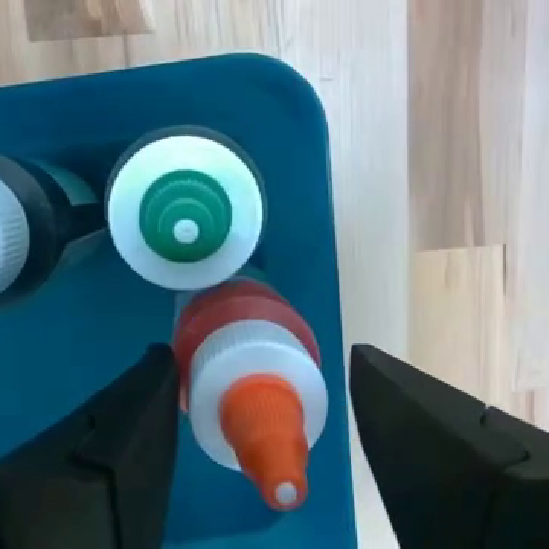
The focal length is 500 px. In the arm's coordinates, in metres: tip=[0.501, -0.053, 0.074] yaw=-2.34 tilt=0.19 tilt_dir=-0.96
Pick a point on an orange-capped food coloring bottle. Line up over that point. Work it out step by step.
Orange-capped food coloring bottle: at (244, 345)
Where the gripper would land: (265, 360)
Error right in the image ≈ -0.006 m
Error up in the image ≈ 0.009 m
Image right, in the arm's axes = (cos(yaw), sin(yaw)) = (cos(-2.34), sin(-2.34)) = (-0.696, -0.718)
Image up, in the arm's axes = (-sin(yaw), cos(yaw)) = (0.718, -0.696)
Move = error right × image right + error up × image up = -0.006 × (-0.696, -0.718) + 0.009 × (0.718, -0.696) = (0.011, -0.002) m
Goal = tip + move = (0.501, -0.053) + (0.011, -0.002) = (0.512, -0.055) m
Length of the move = √(0.011² + (-0.002)²) = 0.011 m
Lined up before moving (within 0.02 m)? 0.011 < 0.02, so yes
